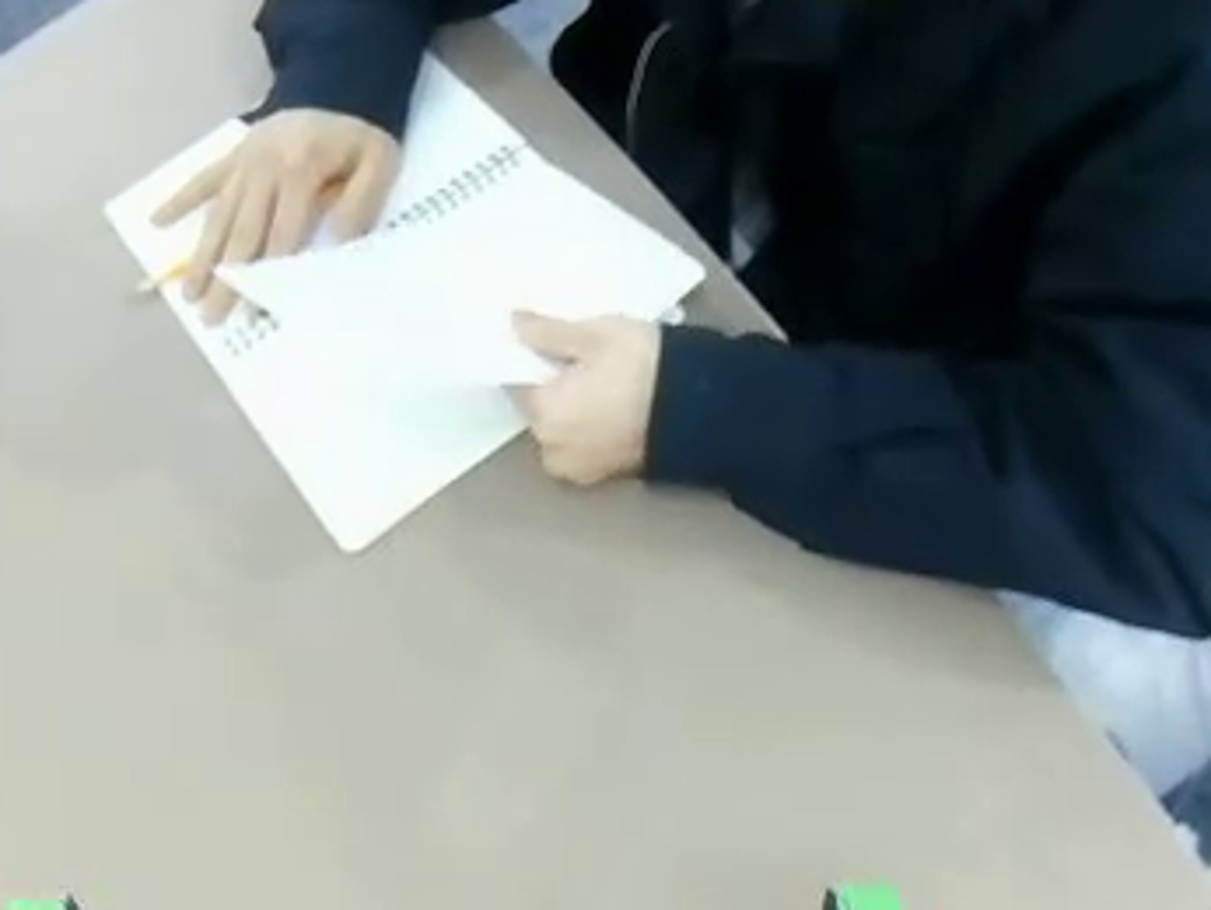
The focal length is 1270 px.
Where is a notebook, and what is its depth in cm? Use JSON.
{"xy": [372, 365], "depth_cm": 64.1}
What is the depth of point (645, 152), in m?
0.697
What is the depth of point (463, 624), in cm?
59.8
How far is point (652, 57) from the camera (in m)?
0.646
